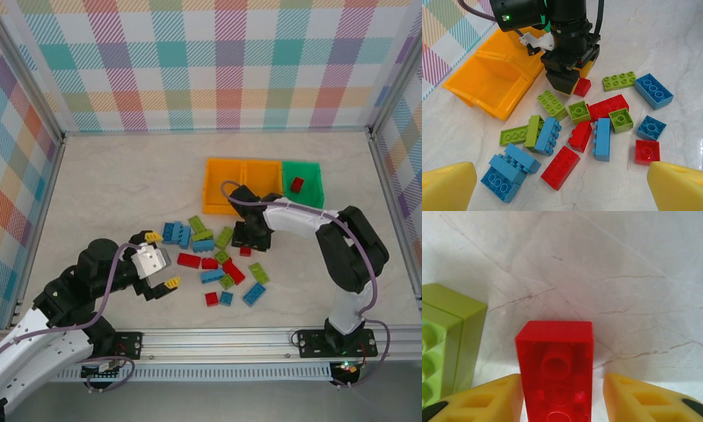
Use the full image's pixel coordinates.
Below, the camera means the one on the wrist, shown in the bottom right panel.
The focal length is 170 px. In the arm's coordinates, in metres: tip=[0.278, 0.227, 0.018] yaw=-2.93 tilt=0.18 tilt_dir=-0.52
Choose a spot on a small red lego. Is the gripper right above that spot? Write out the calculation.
Small red lego: at (556, 365)
Spot straight below the gripper: (563, 382)
Gap right in the image ≈ -0.001 m
Gap up in the image ≈ 0.021 m
Image right, in the arm's axes = (cos(yaw), sin(yaw)) = (cos(-2.93), sin(-2.93)) = (-0.978, -0.210)
Image up, in the arm's axes = (-sin(yaw), cos(yaw)) = (0.210, -0.978)
Move = gap right × image right + gap up × image up = -0.001 × (-0.978, -0.210) + 0.021 × (0.210, -0.978) = (0.005, -0.020) m
Target = tip + move = (0.278, 0.227) + (0.005, -0.020) = (0.283, 0.207) m
Distance to move = √(0.005² + (-0.020)²) = 0.021 m
Lined up (within 0.02 m)? 0.021 ≥ 0.02, so no
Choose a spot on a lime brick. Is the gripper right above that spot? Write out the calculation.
Lime brick: at (444, 343)
Spot straight below the gripper: (563, 382)
Gap right in the image ≈ -0.044 m
Gap up in the image ≈ 0.033 m
Image right, in the arm's axes = (cos(yaw), sin(yaw)) = (cos(-2.93), sin(-2.93)) = (-0.978, -0.210)
Image up, in the arm's axes = (-sin(yaw), cos(yaw)) = (0.210, -0.978)
Move = gap right × image right + gap up × image up = -0.044 × (-0.978, -0.210) + 0.033 × (0.210, -0.978) = (0.050, -0.023) m
Target = tip + move = (0.278, 0.227) + (0.050, -0.023) = (0.328, 0.204) m
Distance to move = √(0.050² + (-0.023)²) = 0.055 m
Lined up (within 0.02 m)? 0.055 ≥ 0.02, so no
